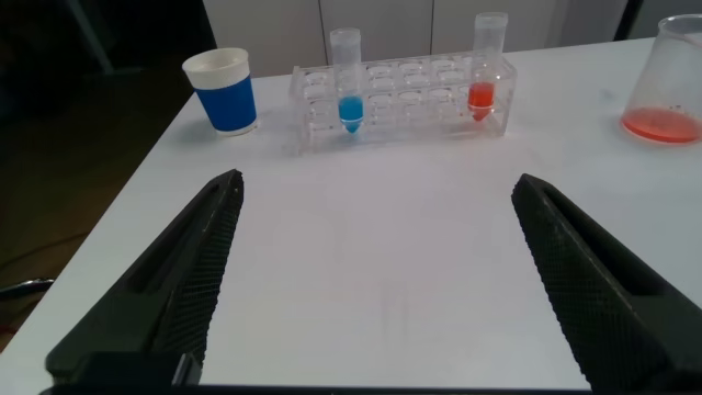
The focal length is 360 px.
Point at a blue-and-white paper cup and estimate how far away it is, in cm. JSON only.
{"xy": [217, 88], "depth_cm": 41.5}
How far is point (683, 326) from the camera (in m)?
0.063
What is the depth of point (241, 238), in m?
0.321
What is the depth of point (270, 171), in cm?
39.4
